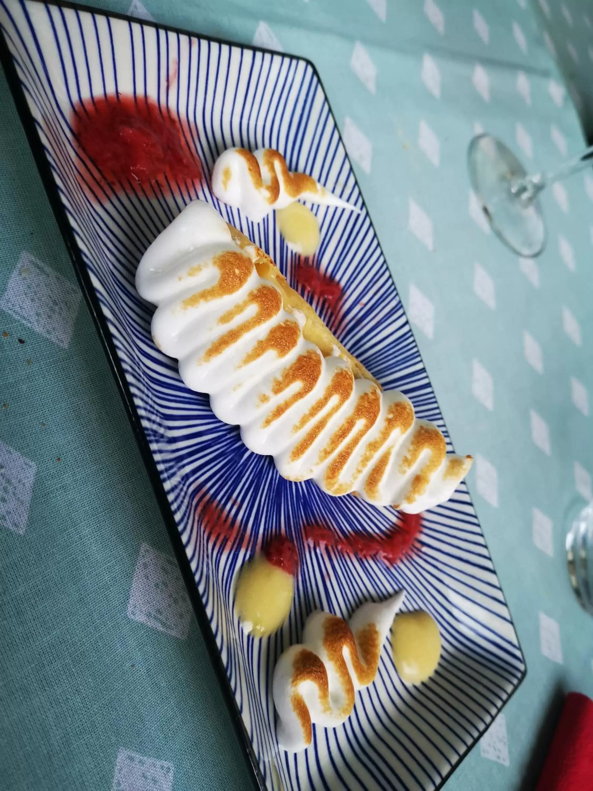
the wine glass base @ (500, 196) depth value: 42 centimeters
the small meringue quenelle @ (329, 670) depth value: 24 centimeters
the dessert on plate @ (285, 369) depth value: 24 centimeters
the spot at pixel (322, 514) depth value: 28 centimeters
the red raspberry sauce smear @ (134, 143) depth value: 24 centimeters
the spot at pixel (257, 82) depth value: 29 centimeters
